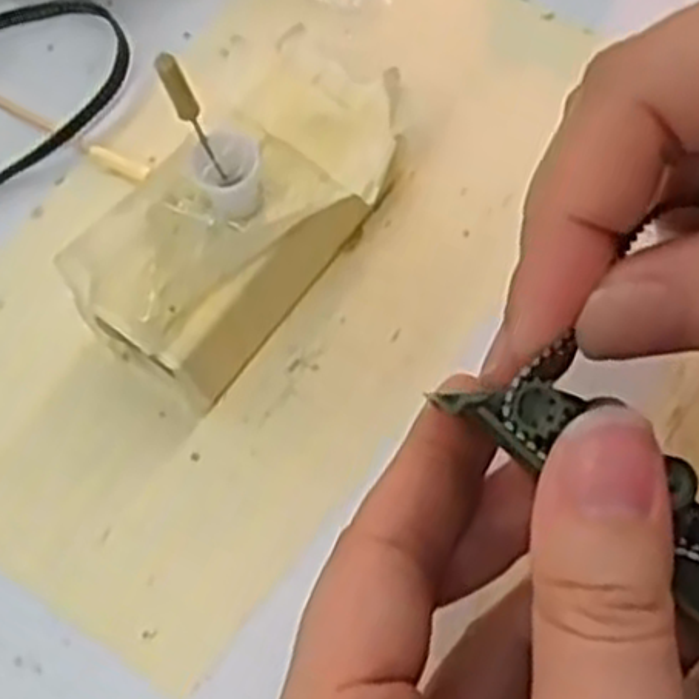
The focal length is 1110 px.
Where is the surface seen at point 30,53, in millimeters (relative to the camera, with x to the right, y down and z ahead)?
(-87, -81, 301)

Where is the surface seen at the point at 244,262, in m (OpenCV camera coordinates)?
(-0.023, -0.019, 0.237)

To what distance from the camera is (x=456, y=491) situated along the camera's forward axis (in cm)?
19.6

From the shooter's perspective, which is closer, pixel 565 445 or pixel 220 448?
pixel 565 445

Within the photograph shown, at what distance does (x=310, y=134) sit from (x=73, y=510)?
3.99 inches

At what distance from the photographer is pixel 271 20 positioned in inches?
11.40

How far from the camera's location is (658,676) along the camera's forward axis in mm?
150

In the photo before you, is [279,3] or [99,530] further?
[279,3]

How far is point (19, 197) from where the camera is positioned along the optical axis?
286 millimetres

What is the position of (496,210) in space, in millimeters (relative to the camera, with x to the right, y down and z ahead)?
(36, -35, 273)

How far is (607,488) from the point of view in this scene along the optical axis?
156 millimetres

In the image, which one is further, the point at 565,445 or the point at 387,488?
the point at 387,488

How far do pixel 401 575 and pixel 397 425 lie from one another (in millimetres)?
76

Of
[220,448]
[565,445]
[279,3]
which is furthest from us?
[279,3]

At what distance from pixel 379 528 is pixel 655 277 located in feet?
0.205

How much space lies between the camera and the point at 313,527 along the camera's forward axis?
0.825 feet

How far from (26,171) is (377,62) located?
96 millimetres

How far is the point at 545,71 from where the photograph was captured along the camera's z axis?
285 mm

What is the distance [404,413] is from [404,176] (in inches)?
2.44

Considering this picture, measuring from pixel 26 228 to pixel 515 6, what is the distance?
0.464ft

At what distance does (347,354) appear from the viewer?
26.4 cm

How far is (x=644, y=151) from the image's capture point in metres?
0.156

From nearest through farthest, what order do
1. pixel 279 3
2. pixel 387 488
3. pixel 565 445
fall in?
1. pixel 565 445
2. pixel 387 488
3. pixel 279 3
